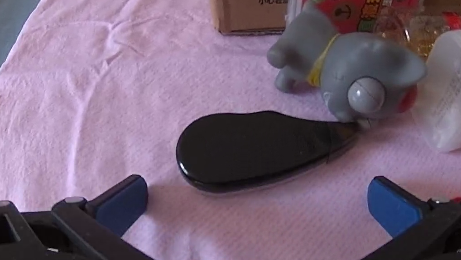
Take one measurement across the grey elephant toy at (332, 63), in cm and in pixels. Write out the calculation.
Physical span: about 7.2 cm
Endpoints: (279, 37), (412, 104)
Span in pixels = sqrt((412 - 279)^2 + (104 - 37)^2) = 149 px
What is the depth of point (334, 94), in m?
0.15
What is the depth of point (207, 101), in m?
0.18
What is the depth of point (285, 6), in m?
0.20
